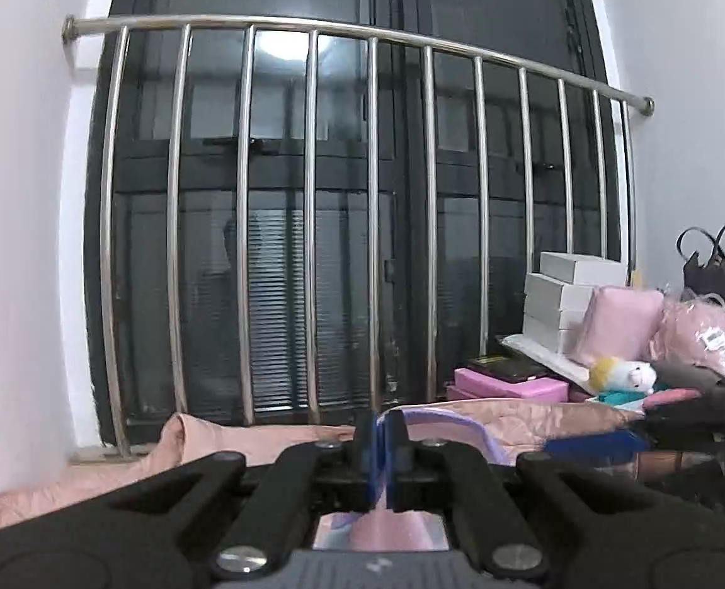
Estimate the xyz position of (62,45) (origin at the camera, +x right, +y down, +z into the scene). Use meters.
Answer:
(-0.602, -0.497, 0.700)

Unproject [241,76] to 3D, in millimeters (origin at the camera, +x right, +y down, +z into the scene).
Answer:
(-263, -470, 919)

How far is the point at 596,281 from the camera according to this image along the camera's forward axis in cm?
90.6

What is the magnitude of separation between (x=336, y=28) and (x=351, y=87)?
0.161m

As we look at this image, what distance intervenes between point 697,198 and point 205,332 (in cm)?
128.3

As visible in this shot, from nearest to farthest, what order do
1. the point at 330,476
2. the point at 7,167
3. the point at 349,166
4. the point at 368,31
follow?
1. the point at 330,476
2. the point at 7,167
3. the point at 368,31
4. the point at 349,166

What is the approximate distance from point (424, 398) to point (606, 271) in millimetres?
485

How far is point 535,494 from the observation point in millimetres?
78

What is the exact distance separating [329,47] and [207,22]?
305mm

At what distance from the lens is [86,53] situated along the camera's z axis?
2.626 ft

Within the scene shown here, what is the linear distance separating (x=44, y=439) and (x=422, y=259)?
85.2cm

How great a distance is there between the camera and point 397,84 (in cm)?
104.2

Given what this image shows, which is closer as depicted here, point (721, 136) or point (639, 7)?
point (721, 136)

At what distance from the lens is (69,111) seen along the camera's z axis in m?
0.804

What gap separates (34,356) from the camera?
685 millimetres

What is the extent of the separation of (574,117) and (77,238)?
1.289m

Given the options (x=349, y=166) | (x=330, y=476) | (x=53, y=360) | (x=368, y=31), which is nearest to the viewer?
(x=330, y=476)

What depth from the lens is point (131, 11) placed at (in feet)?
2.725

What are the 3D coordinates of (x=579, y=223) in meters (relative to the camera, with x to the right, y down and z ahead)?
(0.584, -0.193, 1.169)

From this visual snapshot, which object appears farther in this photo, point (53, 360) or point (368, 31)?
point (368, 31)

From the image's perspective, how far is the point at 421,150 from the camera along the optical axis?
3.413ft

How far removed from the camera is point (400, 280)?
3.489 feet

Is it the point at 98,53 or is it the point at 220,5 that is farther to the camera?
the point at 220,5
